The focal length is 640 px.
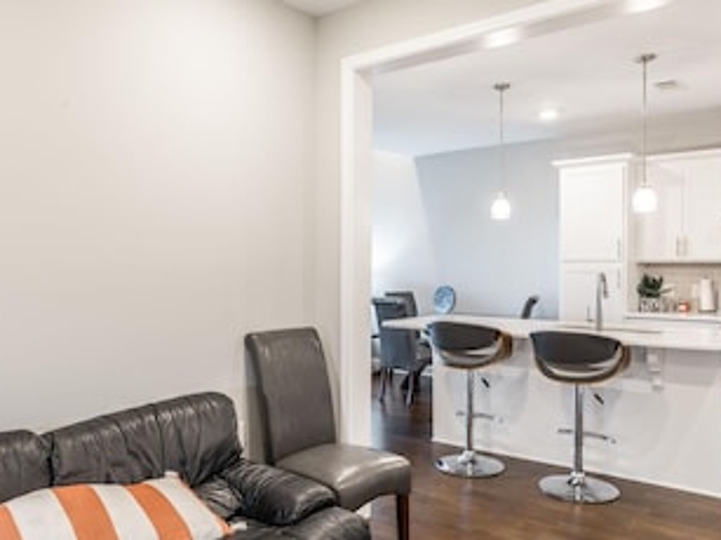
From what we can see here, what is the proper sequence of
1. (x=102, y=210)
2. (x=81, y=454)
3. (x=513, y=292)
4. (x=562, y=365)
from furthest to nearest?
(x=513, y=292) → (x=562, y=365) → (x=102, y=210) → (x=81, y=454)

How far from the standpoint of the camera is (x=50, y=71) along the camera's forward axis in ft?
7.96

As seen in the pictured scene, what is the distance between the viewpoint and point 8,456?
204cm

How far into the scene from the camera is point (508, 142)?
7.42m

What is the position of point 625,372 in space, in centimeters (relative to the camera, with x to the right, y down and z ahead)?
(172, 67, 419)

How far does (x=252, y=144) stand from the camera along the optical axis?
3.26 metres

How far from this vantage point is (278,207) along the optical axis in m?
3.38

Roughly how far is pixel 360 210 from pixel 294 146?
50cm

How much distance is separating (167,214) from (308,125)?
3.54 feet

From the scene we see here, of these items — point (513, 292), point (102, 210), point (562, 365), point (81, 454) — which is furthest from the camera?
point (513, 292)

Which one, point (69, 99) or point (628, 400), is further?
point (628, 400)

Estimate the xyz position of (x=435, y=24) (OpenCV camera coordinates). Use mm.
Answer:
(359, -1187, 3107)

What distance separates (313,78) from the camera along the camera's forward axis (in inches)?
142

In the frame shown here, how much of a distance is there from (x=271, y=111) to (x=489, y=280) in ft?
16.0

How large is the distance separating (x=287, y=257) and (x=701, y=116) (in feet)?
15.5

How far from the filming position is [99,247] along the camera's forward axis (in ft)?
8.52

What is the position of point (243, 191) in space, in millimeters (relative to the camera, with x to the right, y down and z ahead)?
(-597, -395, 3197)

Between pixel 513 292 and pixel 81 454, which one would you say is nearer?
pixel 81 454

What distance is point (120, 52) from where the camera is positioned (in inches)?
105

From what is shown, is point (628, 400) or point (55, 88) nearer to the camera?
point (55, 88)

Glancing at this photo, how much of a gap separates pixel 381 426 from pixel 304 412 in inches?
97.4

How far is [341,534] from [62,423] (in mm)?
1173

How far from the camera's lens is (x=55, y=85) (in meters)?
2.44
